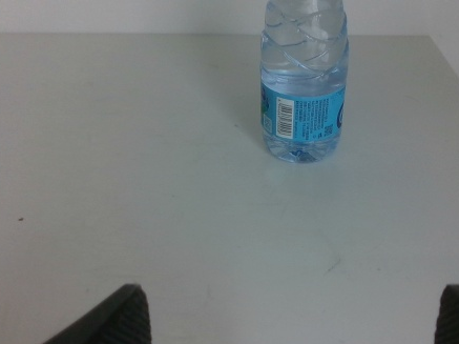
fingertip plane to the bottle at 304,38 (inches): 9.2
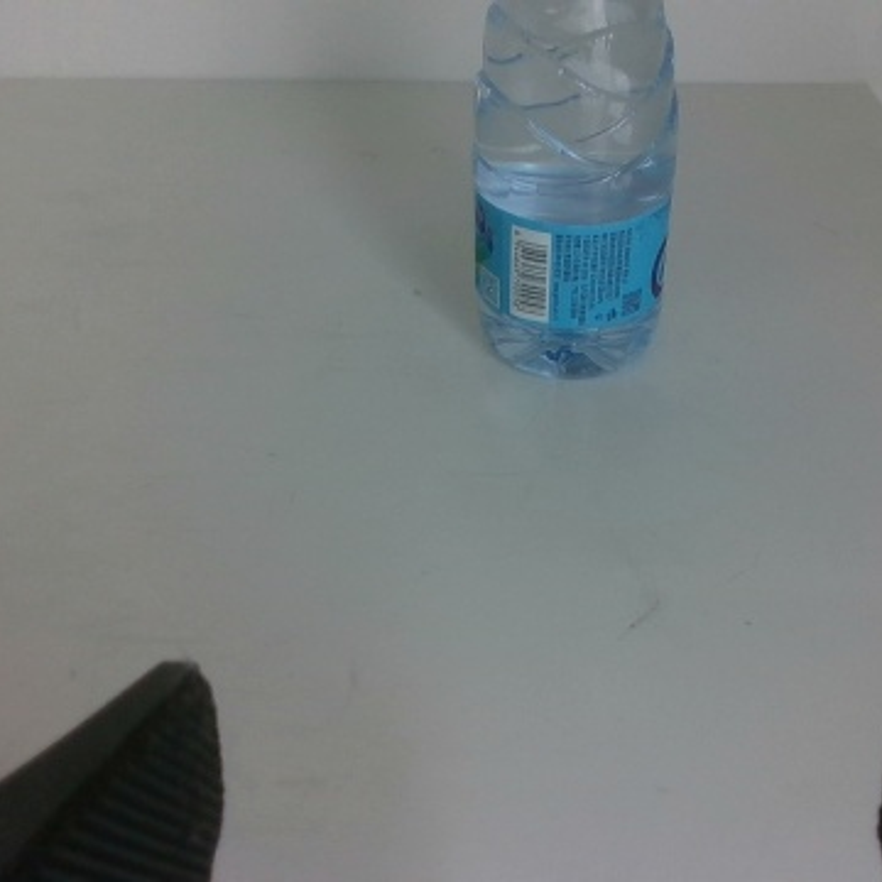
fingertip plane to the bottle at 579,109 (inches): 9.3
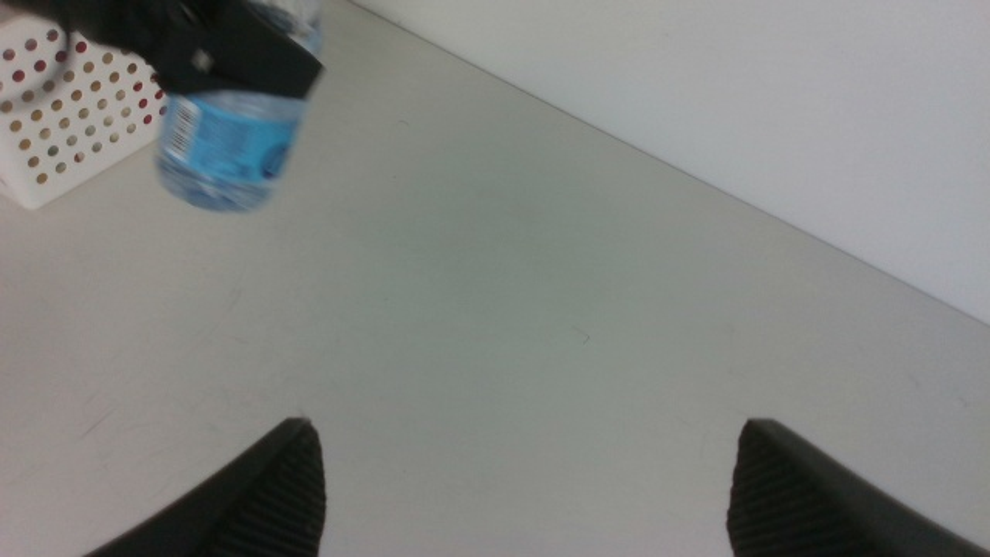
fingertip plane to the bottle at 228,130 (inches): 9.0
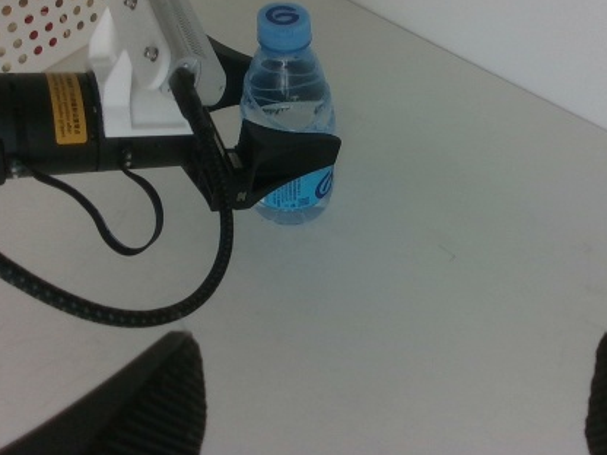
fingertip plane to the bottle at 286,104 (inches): 12.2
